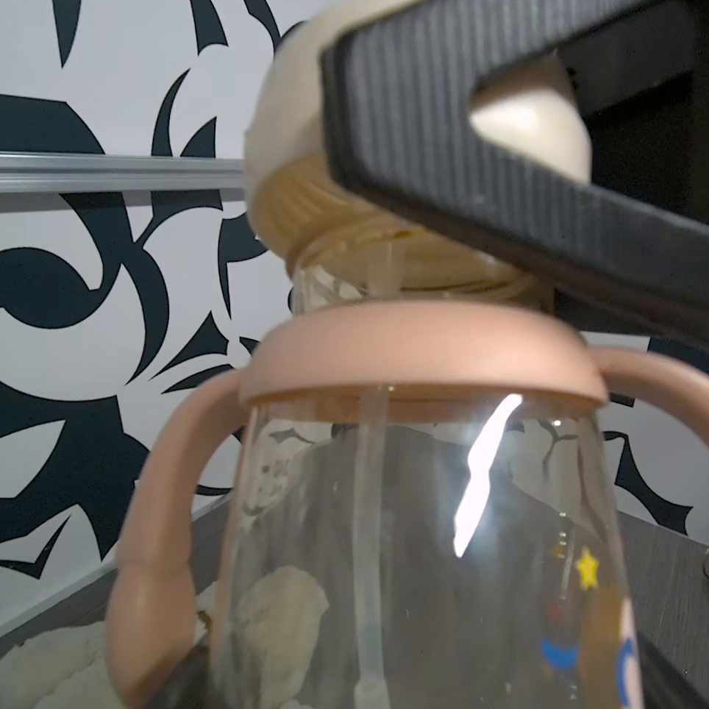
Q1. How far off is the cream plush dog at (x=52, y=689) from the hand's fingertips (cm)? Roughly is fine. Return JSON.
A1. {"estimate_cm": 36}

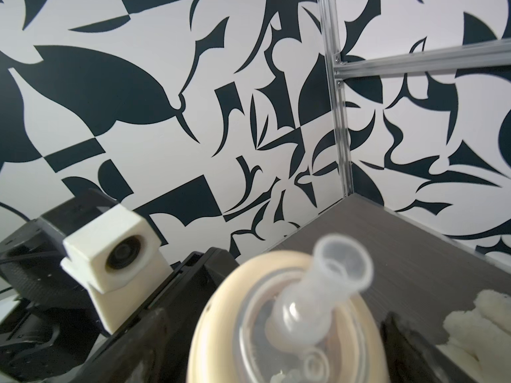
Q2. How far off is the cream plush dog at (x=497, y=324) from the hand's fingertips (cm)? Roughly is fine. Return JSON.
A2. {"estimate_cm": 40}

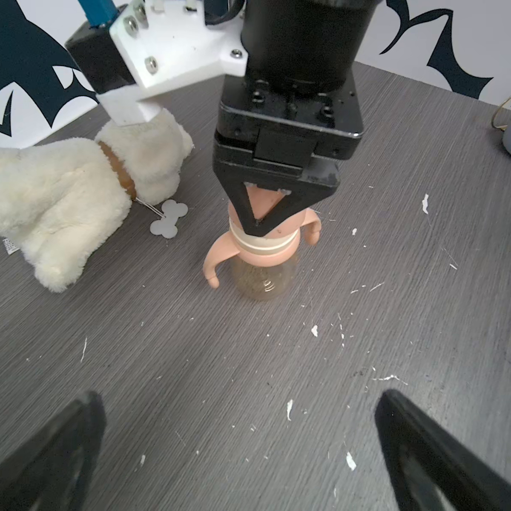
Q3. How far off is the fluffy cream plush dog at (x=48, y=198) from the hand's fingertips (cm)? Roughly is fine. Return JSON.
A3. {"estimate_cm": 27}

